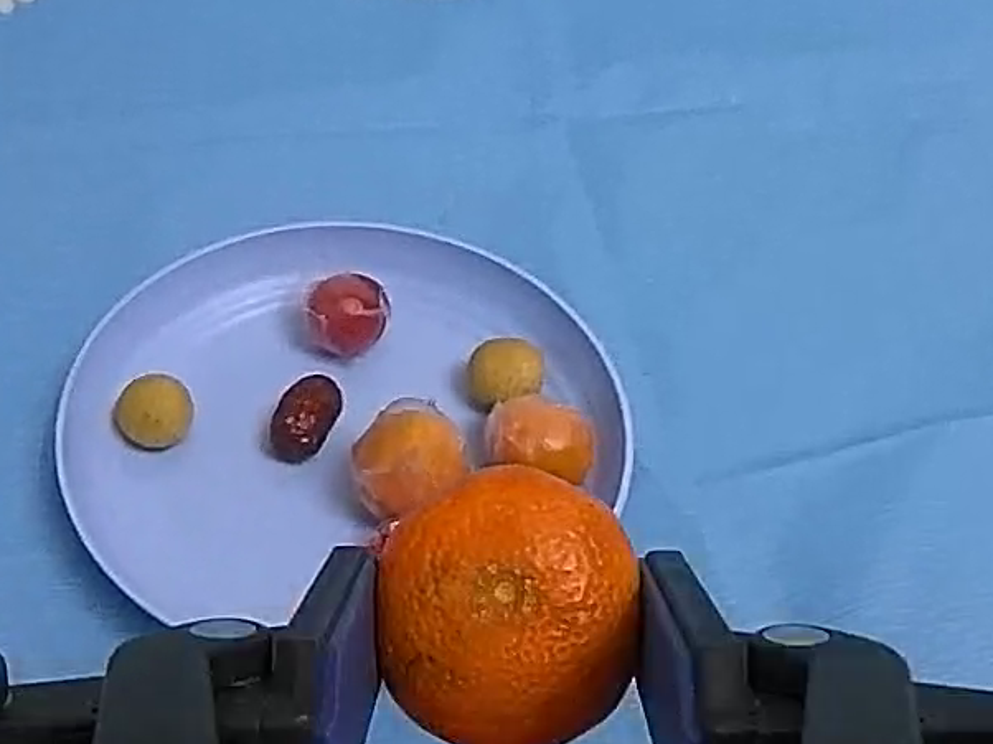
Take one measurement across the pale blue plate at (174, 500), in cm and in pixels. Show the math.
Real span: about 19.9 cm
Edges: (62, 498), (580, 315)
Span in the image = sqrt((580 - 62)^2 + (498 - 315)^2) = 549 px
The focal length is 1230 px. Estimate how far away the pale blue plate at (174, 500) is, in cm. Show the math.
Distance = focal length * real span / span in the image = 1230 * 19.9 / 549 = 44.6 cm
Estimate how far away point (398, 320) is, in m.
0.474
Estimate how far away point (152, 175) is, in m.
0.535
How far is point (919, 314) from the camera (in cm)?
50.9
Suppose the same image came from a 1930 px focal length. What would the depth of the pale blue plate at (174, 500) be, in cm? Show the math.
Distance = focal length * real span / span in the image = 1930 * 19.9 / 549 = 70.0 cm
